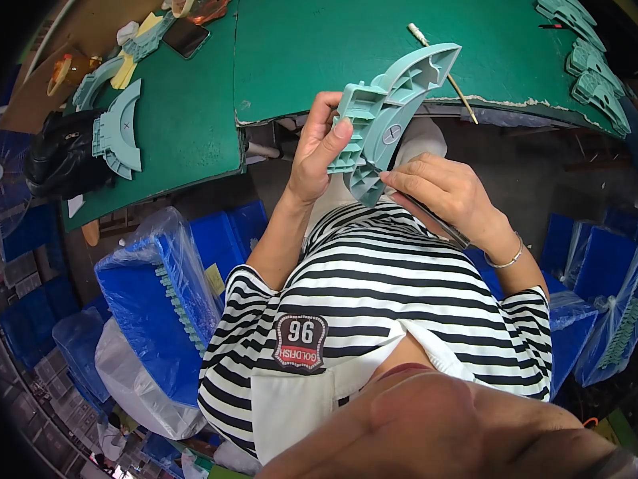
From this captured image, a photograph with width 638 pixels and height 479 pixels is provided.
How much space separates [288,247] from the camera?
13.56 inches

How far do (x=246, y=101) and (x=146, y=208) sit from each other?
55.91 inches

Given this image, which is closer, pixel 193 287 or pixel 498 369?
pixel 498 369

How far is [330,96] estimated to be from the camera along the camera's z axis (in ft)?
0.698

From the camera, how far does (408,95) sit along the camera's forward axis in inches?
8.37

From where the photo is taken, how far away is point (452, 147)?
96.6cm

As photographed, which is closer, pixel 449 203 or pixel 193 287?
pixel 449 203

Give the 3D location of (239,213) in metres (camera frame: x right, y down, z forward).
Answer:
(-0.332, -0.109, 0.985)

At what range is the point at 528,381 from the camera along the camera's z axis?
14.6cm

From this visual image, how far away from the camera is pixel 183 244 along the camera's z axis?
62.2 cm

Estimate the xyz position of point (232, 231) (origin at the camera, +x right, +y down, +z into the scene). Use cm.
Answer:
(-34.1, -3.3, 92.5)

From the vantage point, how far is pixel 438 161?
213mm

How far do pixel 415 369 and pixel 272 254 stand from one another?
0.281 m

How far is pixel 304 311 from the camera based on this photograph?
22.5 centimetres

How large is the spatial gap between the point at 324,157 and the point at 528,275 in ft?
1.058

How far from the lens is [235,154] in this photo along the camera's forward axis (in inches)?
16.73

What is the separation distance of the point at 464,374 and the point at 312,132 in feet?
0.931

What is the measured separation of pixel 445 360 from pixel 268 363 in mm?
159

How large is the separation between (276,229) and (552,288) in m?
0.958

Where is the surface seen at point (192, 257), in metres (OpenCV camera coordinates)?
(-0.374, 0.050, 0.652)
